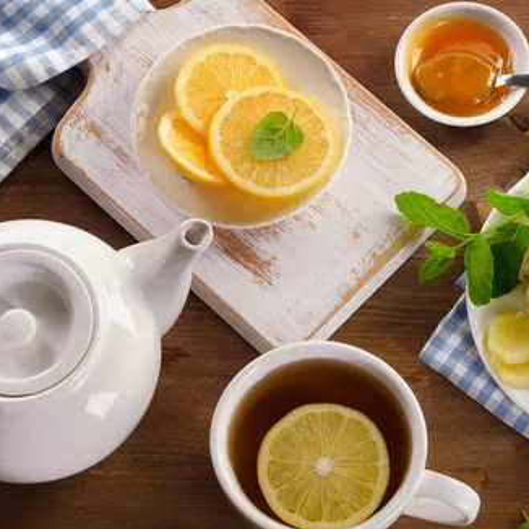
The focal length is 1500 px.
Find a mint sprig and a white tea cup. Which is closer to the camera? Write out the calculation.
Mint sprig: pixel (487, 244), depth ~ 79.0 cm
White tea cup: pixel (412, 479), depth ~ 70.8 cm
Compare the depths: 70.8 < 79.0
Closer to the camera: white tea cup
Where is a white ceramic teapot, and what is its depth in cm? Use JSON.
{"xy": [26, 349], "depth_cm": 68.1}
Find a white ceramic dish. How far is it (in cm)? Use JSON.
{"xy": [229, 198], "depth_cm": 81.3}
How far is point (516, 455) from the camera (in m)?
0.826
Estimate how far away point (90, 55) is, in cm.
82.9
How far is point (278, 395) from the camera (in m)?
0.749
